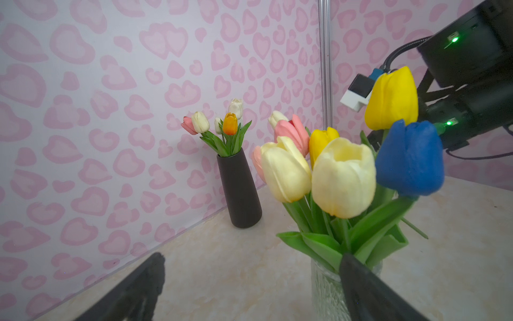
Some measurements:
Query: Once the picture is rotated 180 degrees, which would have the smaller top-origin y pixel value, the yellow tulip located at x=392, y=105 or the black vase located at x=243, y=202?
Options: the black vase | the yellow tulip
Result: the black vase
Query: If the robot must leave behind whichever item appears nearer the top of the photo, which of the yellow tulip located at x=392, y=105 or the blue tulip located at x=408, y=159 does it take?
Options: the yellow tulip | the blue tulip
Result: the blue tulip
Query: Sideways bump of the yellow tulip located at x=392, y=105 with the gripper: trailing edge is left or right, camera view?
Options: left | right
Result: left
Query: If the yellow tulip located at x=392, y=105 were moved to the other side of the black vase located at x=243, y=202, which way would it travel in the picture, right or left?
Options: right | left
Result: left
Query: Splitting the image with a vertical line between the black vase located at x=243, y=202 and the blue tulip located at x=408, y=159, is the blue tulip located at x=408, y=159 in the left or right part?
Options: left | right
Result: right
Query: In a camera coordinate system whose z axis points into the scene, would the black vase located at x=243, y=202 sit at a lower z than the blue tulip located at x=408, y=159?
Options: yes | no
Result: no
